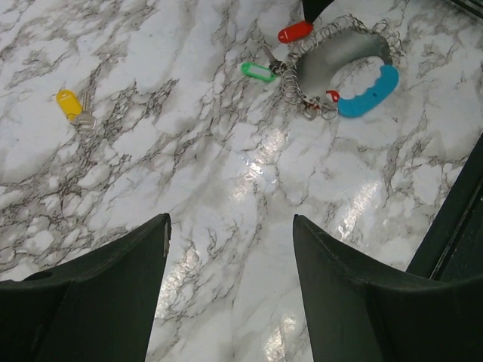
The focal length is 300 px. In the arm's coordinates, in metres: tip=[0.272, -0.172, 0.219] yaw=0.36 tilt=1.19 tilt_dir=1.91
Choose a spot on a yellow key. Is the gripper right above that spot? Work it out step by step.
Yellow key: at (68, 101)
Going straight down, the gripper lands at: (230, 254)
Offset right in the picture ≈ -0.212 m
Offset up in the picture ≈ 0.192 m
Picture right, in the arm's axes = (cos(yaw), sin(yaw)) = (cos(0.36), sin(0.36)) = (0.936, 0.352)
Picture up, in the arm's axes = (-sin(yaw), cos(yaw)) = (-0.352, 0.936)
Move = offset right × picture right + offset up × picture up = -0.212 × (0.936, 0.352) + 0.192 × (-0.352, 0.936) = (-0.266, 0.105) m
Goal = tip + move = (0.272, -0.172) + (-0.266, 0.105) = (0.006, -0.067) m
Distance to move = √((-0.266)² + 0.105²) = 0.286 m
Lined up (within 0.02 m)? 0.286 ≥ 0.02, so no
